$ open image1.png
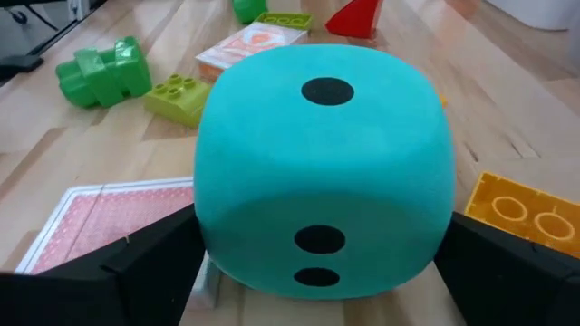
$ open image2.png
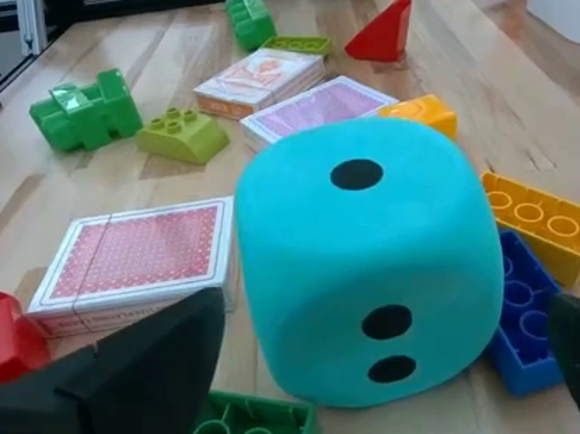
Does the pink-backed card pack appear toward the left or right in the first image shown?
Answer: left
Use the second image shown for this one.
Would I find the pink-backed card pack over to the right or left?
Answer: left
